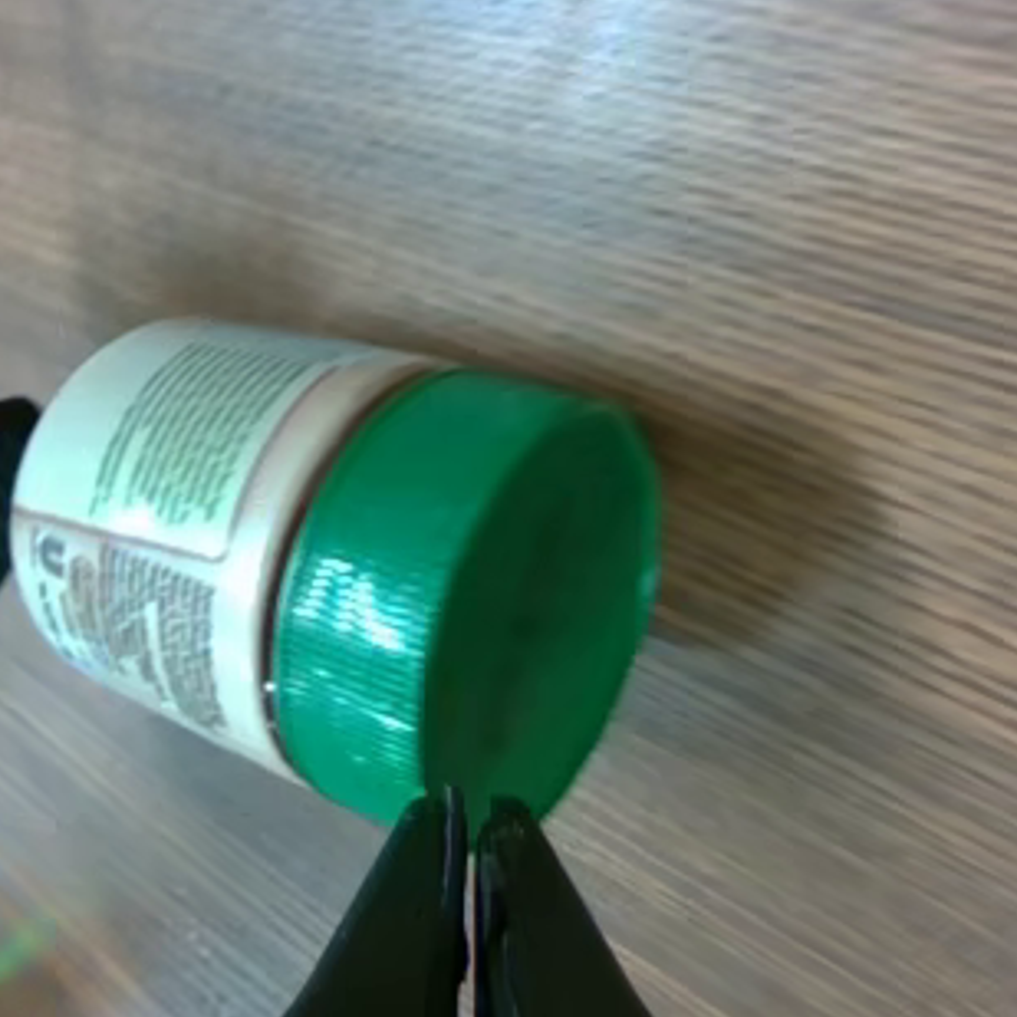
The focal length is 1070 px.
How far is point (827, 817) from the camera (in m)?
0.171
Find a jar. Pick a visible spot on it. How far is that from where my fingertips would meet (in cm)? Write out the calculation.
Where the fingertips would meet: pixel (463, 848), depth ≈ 9.5 cm
Jar: pixel (334, 524), depth ≈ 13.2 cm
Ahead = object depth - fingertip depth = 13.2 - 9.5 = 3.7 cm
Right of the fingertips ≈ -1.6 cm
Down from the fingertips ≈ -2.6 cm
Distance = √(ahead² + right² + down²) = √(3.7² + (-1.6)² + (-2.6)²) = 4.8 cm
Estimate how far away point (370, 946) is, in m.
0.066
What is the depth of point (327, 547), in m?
0.131
